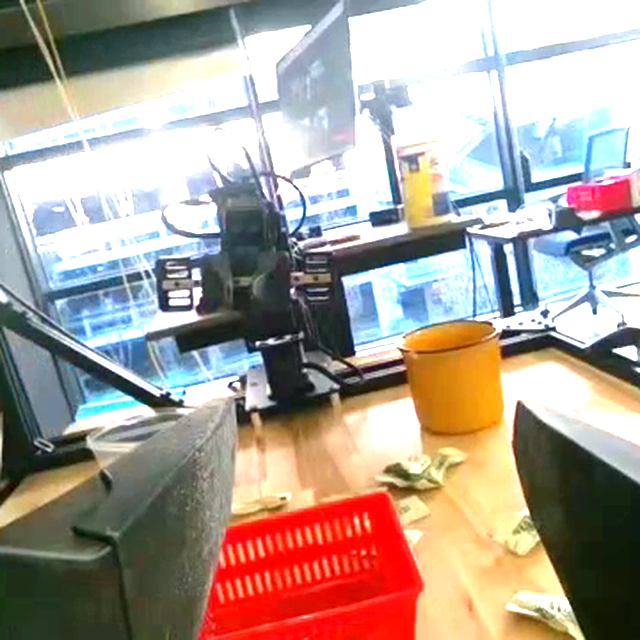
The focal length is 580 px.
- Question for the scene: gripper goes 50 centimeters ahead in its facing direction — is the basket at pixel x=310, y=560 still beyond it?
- Nope
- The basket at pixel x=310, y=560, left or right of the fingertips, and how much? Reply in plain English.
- From here, 2.2 centimeters left.
